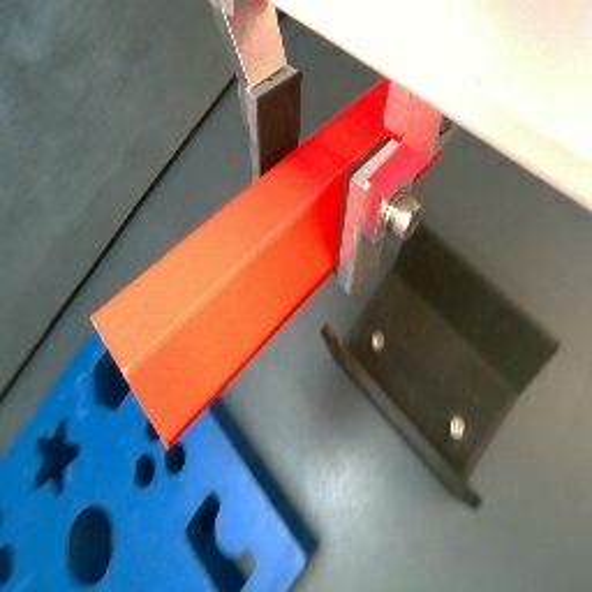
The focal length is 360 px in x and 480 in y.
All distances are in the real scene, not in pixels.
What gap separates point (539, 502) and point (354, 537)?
0.132 m

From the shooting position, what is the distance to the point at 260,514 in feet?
0.822

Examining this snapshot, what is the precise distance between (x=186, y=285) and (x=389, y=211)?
0.217ft

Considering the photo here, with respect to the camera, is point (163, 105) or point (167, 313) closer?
point (167, 313)

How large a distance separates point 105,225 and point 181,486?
0.238m

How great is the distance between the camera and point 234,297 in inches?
4.66

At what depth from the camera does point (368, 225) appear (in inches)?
4.74

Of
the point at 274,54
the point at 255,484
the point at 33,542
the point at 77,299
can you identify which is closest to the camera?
the point at 274,54

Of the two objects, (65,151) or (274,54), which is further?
(65,151)

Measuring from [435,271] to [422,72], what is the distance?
0.233m

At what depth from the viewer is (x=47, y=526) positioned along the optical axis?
288 millimetres

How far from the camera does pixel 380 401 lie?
0.242m

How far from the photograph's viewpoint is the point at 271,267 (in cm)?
12.8

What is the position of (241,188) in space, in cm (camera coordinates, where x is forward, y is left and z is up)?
(37.9, 5.0, 8.6)

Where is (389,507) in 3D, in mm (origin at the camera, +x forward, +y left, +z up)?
(276, -77, -120)

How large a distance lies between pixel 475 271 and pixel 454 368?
0.059m

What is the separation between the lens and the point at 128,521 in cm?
27.2

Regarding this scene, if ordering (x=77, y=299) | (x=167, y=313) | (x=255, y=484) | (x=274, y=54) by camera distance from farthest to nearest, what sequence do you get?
1. (x=77, y=299)
2. (x=255, y=484)
3. (x=274, y=54)
4. (x=167, y=313)

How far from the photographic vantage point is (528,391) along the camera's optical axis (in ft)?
0.890

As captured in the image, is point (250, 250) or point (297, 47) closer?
point (250, 250)

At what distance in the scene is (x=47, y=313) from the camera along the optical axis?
38.8cm

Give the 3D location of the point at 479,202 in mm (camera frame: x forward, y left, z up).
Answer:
(315, -167, 63)

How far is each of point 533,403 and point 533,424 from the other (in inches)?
0.45
